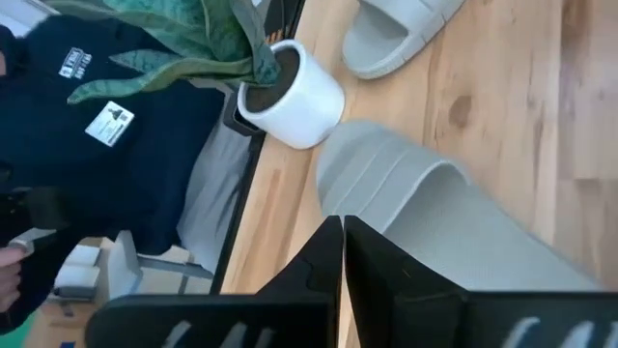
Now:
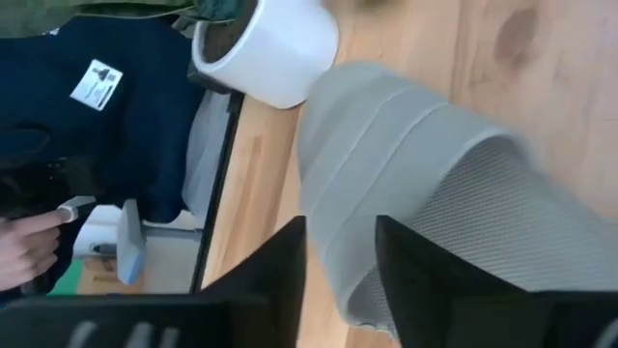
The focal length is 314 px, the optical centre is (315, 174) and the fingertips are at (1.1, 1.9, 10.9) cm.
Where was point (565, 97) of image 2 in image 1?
[488, 149]
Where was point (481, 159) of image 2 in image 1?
[437, 183]
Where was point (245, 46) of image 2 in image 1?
[285, 104]
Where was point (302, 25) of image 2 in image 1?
[322, 92]
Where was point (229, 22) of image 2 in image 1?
[270, 86]
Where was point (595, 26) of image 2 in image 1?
[501, 110]
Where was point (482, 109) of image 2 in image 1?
[441, 152]
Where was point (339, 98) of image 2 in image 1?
[352, 142]
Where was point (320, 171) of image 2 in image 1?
[335, 194]
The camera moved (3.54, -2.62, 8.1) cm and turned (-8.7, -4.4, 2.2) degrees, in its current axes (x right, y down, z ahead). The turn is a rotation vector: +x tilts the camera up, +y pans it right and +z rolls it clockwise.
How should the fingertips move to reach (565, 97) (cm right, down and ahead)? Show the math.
Same point in image 1: (488, 149)
Lens distortion: small
Corrected for the turn = (488, 149) rotated by (8.7, 4.4, -2.2) degrees = (524, 90)
Shift in x = 524 - 565 = -41 px
Pixels from centre = 524 - 315 = 209 px
Depth = (focal length * move right - pixels from centre * move ahead) / shift = (314 * 3.54 - 209 * 8.1) / (-41) = (1111.56 - 1692.9) / (-41) = -581.34 / (-41) = 14.2 cm
Right of the camera: about 11.5 cm
Down from the camera: about -3.5 cm
Offset = (right, down, depth) - fingertips = (11.5, -3.5, 14.2) - (1.1, 1.9, 10.9) = (10.4, -5.4, 3.3) cm
If I closed now, would that point be between the fingertips? no
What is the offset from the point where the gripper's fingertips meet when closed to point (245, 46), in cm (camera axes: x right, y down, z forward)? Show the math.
Same point in image 1: (285, 104)
Lens distortion: small
Corrected for the turn = (285, 104) rotated by (8.7, 4.4, -2.2) degrees = (305, 53)
Shift in x = 305 - 245 = 60 px
Pixels from centre = 305 - 315 = -10 px
Depth = (focal length * move right - pixels from centre * move ahead) / shift = (314 * 3.54 - (-10) * 8.1) / 60 = (1111.56 - (-81)) / 60 = 1192.56 / 60 = 19.9 cm
Right of the camera = (x - centre x) * depth / focal length = (245 - 315) * 19.9 / 314 = -4.4 cm
Down from the camera = (y - centre y) * depth / focal length = (46 - 174) * 19.9 / 314 = -8.1 cm
Offset = (right, down, depth) - fingertips = (-4.4, -8.1, 19.9) - (1.1, 1.9, 10.9) = (-5.5, -10.0, 9.0) cm
If I closed now, would that point be between the fingertips? no
